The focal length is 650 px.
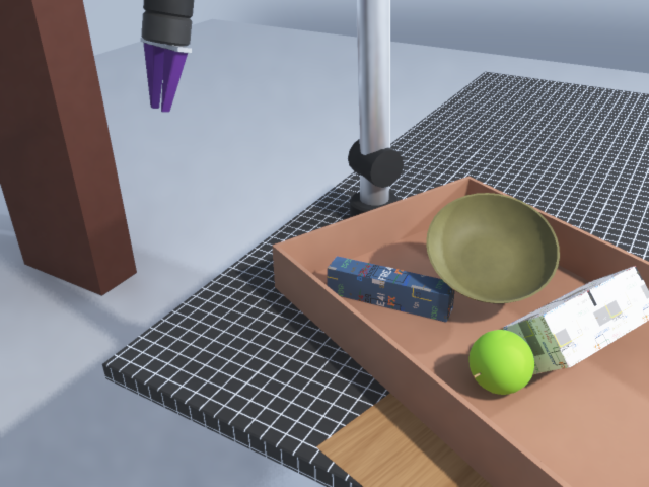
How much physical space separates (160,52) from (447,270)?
495 mm

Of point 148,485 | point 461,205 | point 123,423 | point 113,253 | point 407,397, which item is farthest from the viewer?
point 113,253

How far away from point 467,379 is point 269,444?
10.17 inches

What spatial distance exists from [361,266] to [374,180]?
206 mm

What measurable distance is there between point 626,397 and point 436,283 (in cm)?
27.4

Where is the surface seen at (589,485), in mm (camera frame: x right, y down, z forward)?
(274, 250, 675)

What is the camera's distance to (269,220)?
294.5cm

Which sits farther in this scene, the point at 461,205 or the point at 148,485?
the point at 148,485

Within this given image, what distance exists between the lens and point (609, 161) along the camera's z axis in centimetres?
137.2

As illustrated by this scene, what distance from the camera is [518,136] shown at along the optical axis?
4.924 feet

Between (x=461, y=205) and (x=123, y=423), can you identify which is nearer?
(x=461, y=205)

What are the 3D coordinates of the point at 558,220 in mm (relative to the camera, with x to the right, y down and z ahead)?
(360, -35, 1007)

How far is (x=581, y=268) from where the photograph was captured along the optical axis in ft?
3.266

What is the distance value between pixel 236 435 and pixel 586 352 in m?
0.421

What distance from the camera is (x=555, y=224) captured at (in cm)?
101.2

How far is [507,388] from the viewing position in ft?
2.476

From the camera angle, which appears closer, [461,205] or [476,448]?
[476,448]

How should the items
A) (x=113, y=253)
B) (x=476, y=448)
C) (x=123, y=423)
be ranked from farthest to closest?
(x=113, y=253) > (x=123, y=423) > (x=476, y=448)

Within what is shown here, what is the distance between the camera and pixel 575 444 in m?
0.721

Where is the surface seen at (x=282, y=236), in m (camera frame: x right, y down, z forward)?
(-0.073, -0.011, 1.129)

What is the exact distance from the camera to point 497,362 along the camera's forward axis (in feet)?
2.457

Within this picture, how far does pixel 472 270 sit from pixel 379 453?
0.323m

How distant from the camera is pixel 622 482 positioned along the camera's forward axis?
26.67 inches
